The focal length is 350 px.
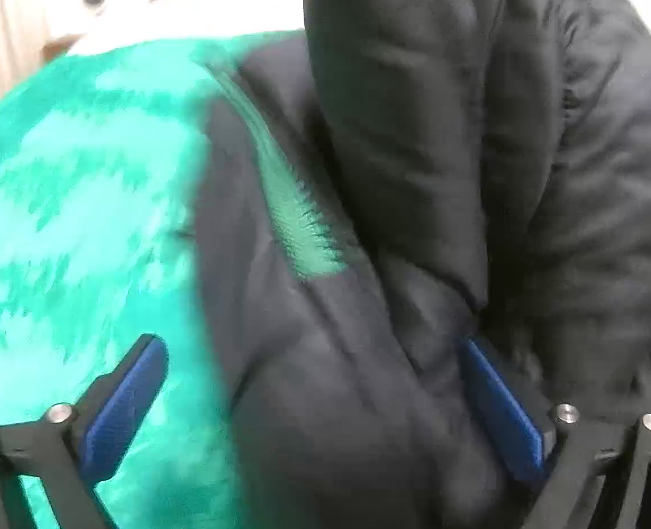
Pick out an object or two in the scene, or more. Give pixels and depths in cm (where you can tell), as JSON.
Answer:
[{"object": "green bedspread", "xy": [19, 248], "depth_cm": 25.9}, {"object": "black puffer jacket", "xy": [457, 180]}]

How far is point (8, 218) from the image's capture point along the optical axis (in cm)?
28.3

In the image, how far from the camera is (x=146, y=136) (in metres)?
0.40

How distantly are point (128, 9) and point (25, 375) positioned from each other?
1.96m

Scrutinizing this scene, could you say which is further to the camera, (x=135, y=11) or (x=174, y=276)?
(x=135, y=11)

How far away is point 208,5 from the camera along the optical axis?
1.04 meters

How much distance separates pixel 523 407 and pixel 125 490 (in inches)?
8.42

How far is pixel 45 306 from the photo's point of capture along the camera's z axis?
228 mm

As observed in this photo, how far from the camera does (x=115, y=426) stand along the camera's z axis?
0.229 ft

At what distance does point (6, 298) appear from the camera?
0.22 meters

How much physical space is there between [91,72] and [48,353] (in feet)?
2.25

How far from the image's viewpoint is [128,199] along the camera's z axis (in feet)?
1.04

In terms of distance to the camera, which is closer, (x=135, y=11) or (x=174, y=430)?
(x=174, y=430)

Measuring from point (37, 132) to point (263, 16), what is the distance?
0.85 m

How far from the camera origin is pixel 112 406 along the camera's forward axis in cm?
7.0

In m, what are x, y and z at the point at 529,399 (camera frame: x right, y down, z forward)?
(0.050, 0.034, 0.072)

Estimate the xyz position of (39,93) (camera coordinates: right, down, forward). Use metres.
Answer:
(-0.629, -0.366, 0.523)
